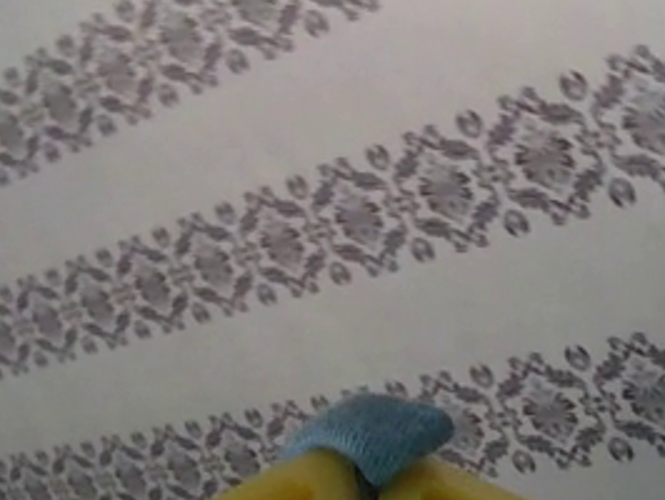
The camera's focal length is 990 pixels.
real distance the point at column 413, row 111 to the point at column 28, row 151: 30.0 cm
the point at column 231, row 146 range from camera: 57.8 cm
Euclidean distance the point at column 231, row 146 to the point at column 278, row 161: 3.4 cm
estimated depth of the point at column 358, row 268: 56.6 cm
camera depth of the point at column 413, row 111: 50.3 cm
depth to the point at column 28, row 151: 67.1 cm
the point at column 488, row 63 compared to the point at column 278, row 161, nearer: the point at column 488, row 63
